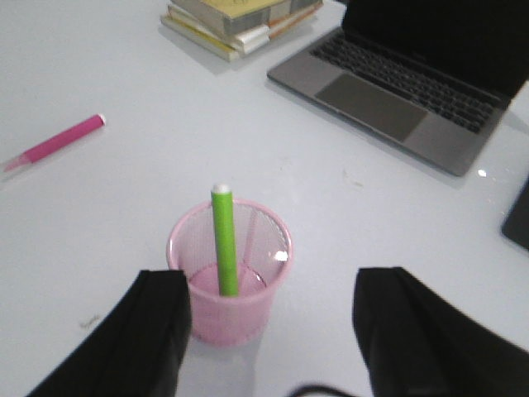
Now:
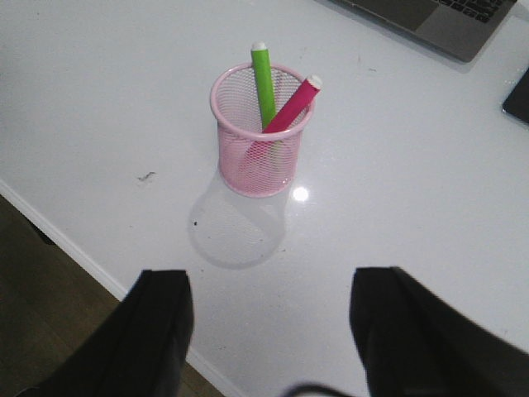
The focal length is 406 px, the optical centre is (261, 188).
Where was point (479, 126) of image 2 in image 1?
[479, 255]
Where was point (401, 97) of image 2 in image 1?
[391, 218]
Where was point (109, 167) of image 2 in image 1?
[47, 309]
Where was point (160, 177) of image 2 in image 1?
hidden
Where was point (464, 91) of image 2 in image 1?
[460, 212]
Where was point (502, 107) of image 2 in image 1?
[502, 231]
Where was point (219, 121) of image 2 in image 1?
hidden
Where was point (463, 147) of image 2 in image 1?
[463, 283]
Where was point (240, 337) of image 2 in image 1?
out of view
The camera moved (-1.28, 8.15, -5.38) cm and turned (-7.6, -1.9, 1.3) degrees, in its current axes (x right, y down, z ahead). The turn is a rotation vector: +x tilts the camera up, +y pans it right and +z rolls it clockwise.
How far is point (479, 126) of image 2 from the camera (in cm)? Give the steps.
In image 1: (479, 255)
Lens distortion: small
Corrected for the turn = (479, 255) rotated by (7.6, 1.9, -1.3) degrees = (495, 196)
Disparity in y = 196 - 126 = 70 px
Pixels from centre = 196 - 188 = 8 px
Depth = (focal length * move down - pixels from centre * move ahead) / disparity = (406 * 8.15 - 8 * (-5.38)) / 70 = (3308.9 - (-43.04)) / 70 = 3351.94 / 70 = 47.9 cm
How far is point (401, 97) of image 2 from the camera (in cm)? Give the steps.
In image 1: (391, 218)
Lens distortion: small
Corrected for the turn = (391, 218) rotated by (7.6, 1.9, -1.3) degrees = (406, 161)
Disparity in y = 161 - 97 = 64 px
Pixels from centre = 161 - 188 = -27 px
Depth = (focal length * move down - pixels from centre * move ahead) / disparity = (406 * 8.15 - (-27) * (-5.38)) / 64 = (3308.9 - 145.26) / 64 = 3163.64 / 64 = 49.4 cm
